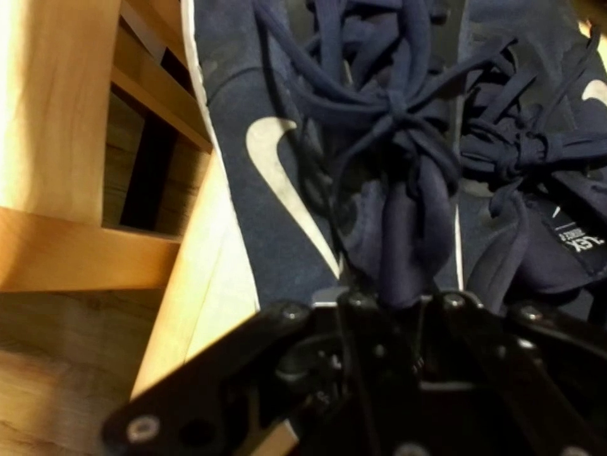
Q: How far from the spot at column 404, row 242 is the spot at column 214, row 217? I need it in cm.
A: 14.9 cm.
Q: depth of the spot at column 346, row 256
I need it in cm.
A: 16.0 cm.
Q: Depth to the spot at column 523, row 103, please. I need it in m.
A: 0.218 m.
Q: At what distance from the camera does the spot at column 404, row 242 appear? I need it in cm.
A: 14.2 cm.
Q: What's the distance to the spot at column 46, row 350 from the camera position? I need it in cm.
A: 118.1 cm.
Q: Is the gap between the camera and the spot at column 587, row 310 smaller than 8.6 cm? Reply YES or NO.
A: NO.
